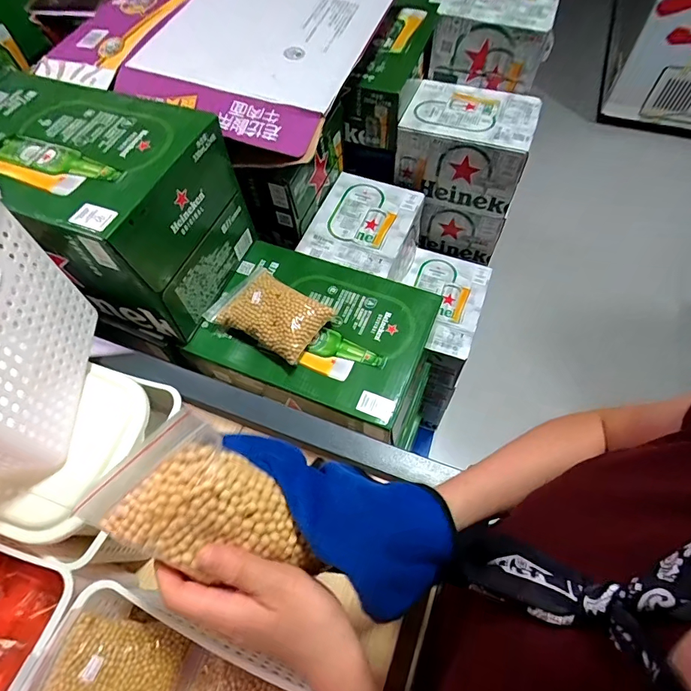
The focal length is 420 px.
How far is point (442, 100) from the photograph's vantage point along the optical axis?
86.1 centimetres

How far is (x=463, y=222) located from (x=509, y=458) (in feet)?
2.25

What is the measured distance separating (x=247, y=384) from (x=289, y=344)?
0.12m

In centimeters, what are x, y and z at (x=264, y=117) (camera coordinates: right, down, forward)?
(-12.4, -34.6, 64.3)

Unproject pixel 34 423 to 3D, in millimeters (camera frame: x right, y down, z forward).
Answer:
(-322, 81, 440)

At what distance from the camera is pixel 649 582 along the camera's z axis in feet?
0.62

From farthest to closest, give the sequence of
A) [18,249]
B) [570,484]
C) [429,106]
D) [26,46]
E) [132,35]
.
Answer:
1. [26,46]
2. [429,106]
3. [132,35]
4. [18,249]
5. [570,484]

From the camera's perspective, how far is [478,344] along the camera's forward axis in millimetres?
2119

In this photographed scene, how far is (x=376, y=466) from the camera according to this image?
523 mm

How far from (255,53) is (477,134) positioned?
413 mm

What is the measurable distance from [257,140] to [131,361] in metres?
0.38

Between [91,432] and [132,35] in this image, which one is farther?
[132,35]

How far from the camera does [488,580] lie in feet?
0.80

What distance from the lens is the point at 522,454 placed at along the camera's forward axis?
0.37m

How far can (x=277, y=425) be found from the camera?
1.812ft

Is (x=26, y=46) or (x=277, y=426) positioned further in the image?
(x=26, y=46)

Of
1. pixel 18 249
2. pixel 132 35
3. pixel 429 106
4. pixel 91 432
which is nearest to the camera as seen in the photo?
pixel 18 249

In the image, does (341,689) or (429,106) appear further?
(429,106)

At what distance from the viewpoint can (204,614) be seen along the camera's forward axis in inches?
10.65

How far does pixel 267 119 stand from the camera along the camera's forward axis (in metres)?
0.64

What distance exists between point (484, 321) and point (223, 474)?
6.347ft

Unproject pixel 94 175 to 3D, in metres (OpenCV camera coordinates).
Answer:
(-0.308, -0.209, 0.520)

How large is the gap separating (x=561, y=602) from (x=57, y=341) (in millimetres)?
533
